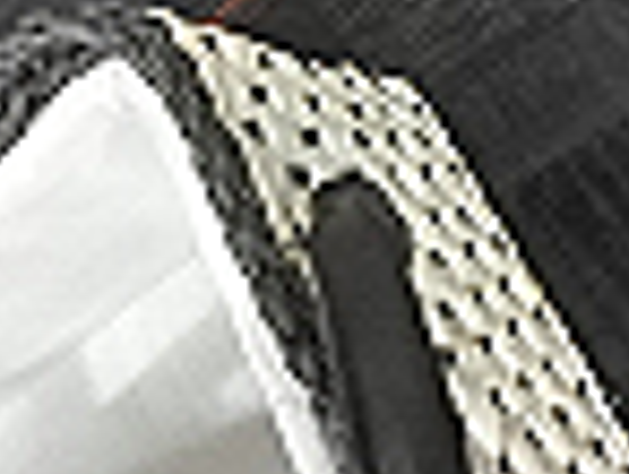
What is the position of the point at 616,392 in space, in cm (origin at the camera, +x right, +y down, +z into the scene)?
(20.9, 10.7, 52.7)

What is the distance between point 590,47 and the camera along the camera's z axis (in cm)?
49.6

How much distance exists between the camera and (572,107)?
50.8 centimetres

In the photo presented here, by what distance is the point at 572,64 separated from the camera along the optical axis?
1.648 ft

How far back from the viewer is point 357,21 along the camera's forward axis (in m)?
0.569

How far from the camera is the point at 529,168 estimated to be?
0.528 meters

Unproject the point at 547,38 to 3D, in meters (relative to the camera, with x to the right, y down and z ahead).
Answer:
(0.158, -0.135, 0.507)

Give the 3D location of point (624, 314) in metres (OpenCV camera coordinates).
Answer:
(0.211, 0.053, 0.515)

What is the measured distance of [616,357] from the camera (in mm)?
523

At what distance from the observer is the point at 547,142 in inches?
20.44

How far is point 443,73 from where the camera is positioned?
0.545 meters

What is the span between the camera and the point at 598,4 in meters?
0.489
